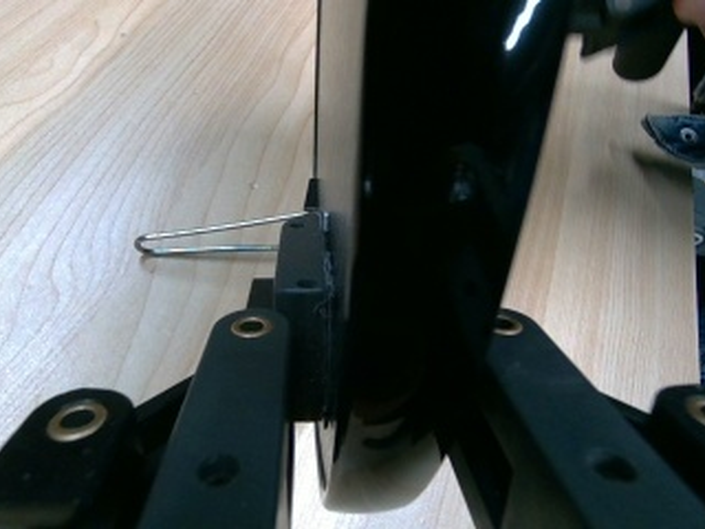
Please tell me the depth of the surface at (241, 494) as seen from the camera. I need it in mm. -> That's 49 millimeters.
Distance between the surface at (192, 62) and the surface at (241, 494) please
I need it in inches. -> approx 9.9 inches
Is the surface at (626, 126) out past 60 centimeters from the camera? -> No
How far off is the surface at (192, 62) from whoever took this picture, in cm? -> Estimated at 24.8 centimeters.
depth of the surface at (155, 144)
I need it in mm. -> The depth is 218 millimeters.
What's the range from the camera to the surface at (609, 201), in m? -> 0.285 meters, roughly.
